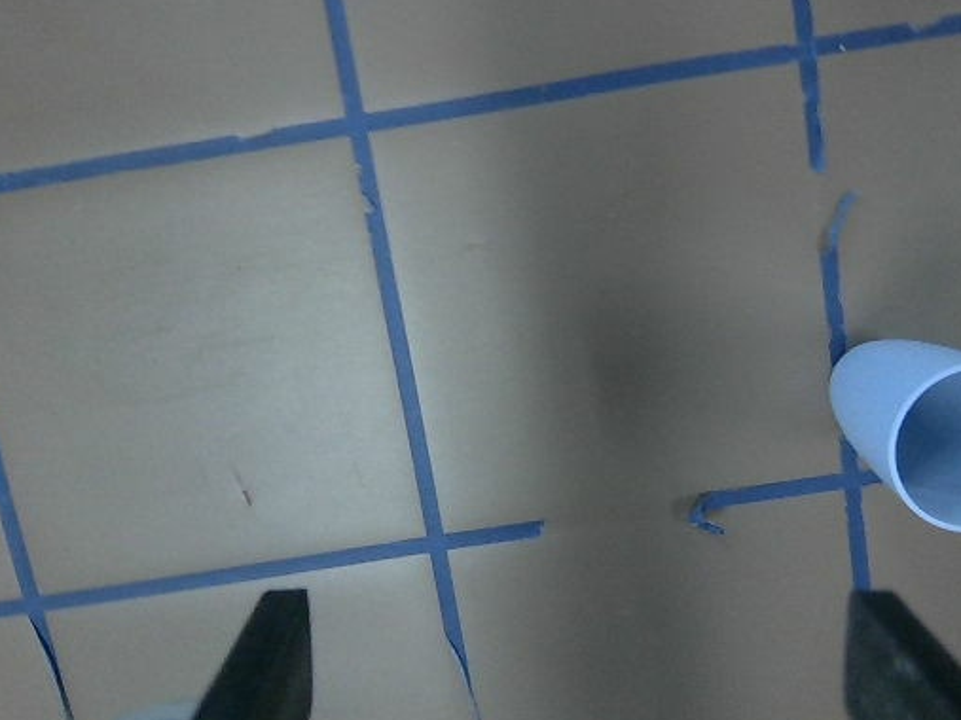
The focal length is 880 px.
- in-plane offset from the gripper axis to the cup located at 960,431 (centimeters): right: 23.2 / down: 5.0
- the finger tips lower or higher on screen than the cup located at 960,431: lower
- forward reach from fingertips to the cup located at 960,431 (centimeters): 31.3
